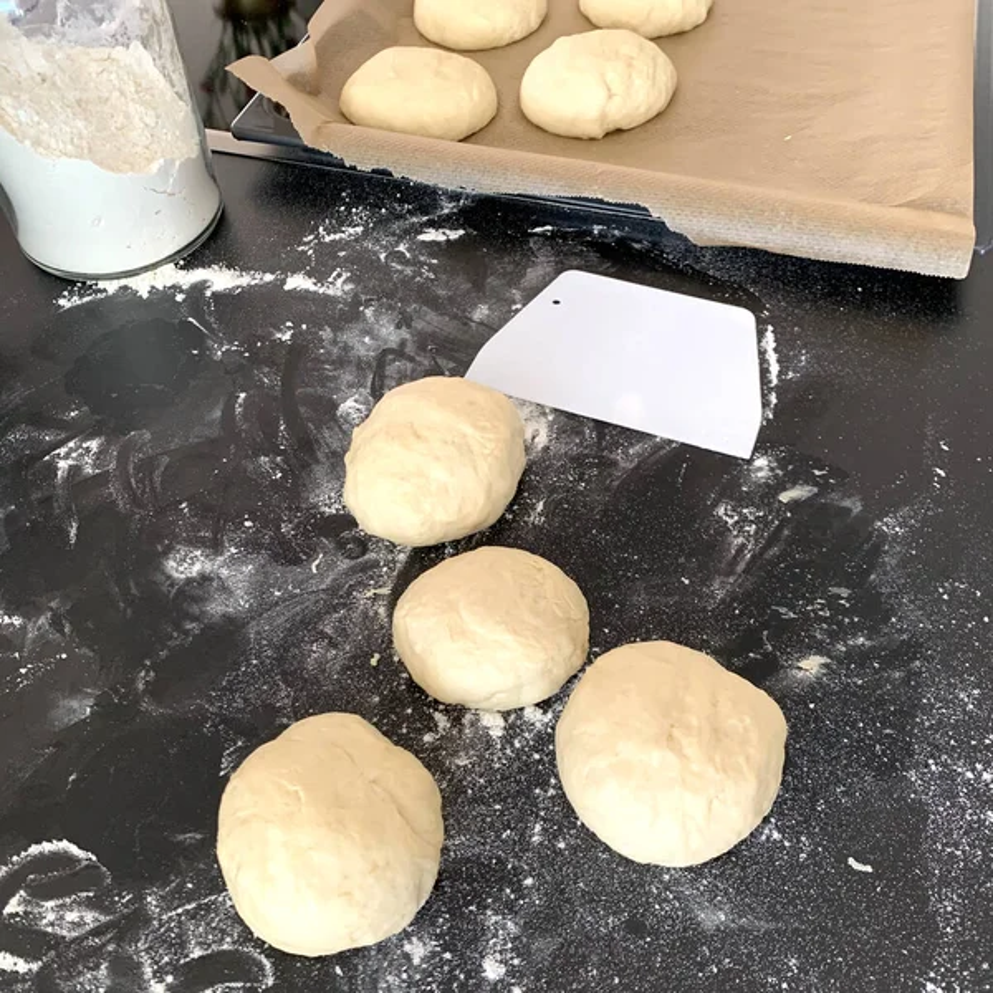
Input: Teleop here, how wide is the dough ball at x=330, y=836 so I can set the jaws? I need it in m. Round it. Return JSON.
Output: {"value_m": 0.08}
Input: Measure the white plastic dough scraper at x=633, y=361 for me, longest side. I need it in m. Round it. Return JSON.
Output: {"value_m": 0.11}
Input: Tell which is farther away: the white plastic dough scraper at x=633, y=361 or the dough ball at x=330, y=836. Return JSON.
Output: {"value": "white plastic dough scraper"}
